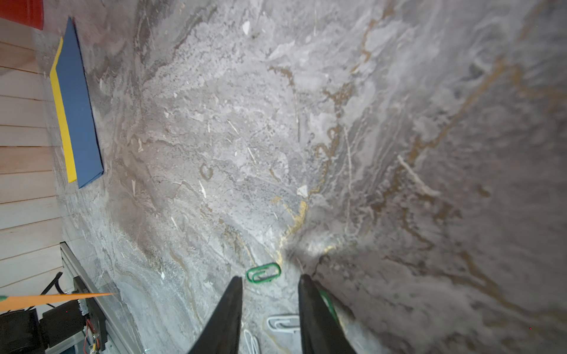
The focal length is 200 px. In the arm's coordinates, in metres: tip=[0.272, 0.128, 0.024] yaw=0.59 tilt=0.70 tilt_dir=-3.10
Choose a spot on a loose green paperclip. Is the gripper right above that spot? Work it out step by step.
Loose green paperclip: pixel (264, 272)
Spot straight below the gripper: (290, 270)
Error right in the picture ~ -0.019 m
Error up in the picture ~ -0.008 m
Picture right, in the arm's axes = (cos(yaw), sin(yaw)) = (cos(0.59), sin(0.59)) = (0.831, 0.556)
Picture up, in the arm's axes = (-sin(yaw), cos(yaw)) = (-0.556, 0.831)
Move = error right * picture right + error up * picture up = -0.019 * (0.831, 0.556) + (-0.008) * (-0.556, 0.831) = (-0.011, -0.017) m
New position = tip + move = (0.272, 0.128) + (-0.011, -0.017) = (0.261, 0.111) m
Distance to move = sqrt((-0.011)**2 + (-0.017)**2) = 0.02025 m
Lined up (within 0.02 m)? 0.02025 >= 0.02, so no
